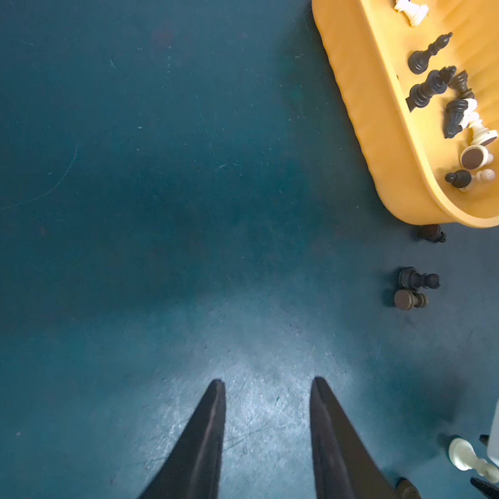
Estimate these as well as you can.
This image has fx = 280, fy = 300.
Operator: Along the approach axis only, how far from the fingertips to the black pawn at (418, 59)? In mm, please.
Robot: Roughly 236 millimetres.
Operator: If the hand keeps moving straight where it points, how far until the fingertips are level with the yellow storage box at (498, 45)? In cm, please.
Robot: The yellow storage box at (498, 45): 23.2 centimetres.
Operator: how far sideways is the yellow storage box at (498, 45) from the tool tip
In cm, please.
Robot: 20.6 centimetres to the right, more or less.
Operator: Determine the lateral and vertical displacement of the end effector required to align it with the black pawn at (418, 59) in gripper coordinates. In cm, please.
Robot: The gripper should go 13.9 centimetres to the right and 11.3 centimetres up.
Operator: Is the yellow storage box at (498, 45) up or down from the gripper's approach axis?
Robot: Shift up.
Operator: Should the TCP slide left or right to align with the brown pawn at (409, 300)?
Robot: Right.
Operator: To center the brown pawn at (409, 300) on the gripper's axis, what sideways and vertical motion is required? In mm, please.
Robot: To line the gripper up with the brown pawn at (409, 300) in its own frame, it should move 114 millimetres to the right and 50 millimetres down.
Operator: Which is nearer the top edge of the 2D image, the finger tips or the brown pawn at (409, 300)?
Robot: The brown pawn at (409, 300) is closer to the top edge than the finger tips.
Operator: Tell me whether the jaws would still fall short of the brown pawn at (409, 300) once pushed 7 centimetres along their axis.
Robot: yes
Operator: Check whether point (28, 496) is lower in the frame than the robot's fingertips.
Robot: Yes.
